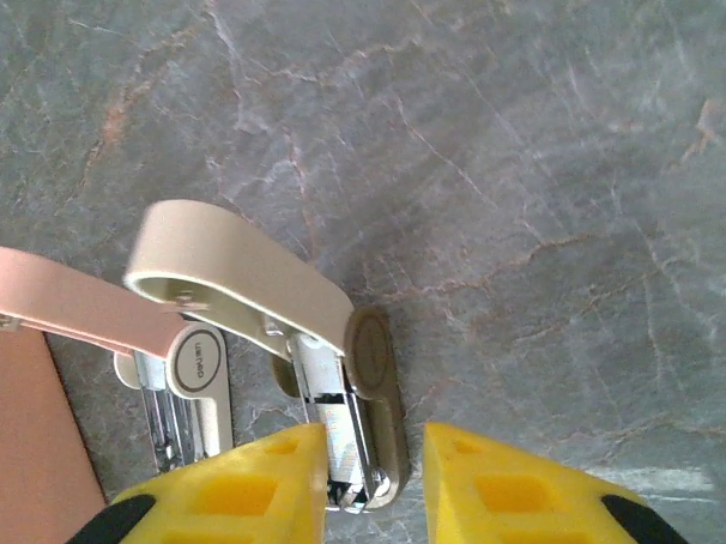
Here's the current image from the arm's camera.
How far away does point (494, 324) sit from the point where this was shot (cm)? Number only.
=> 12.9
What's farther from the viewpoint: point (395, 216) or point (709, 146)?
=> point (395, 216)
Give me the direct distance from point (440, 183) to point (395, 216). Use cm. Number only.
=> 1.6
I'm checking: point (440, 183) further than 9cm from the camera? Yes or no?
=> yes
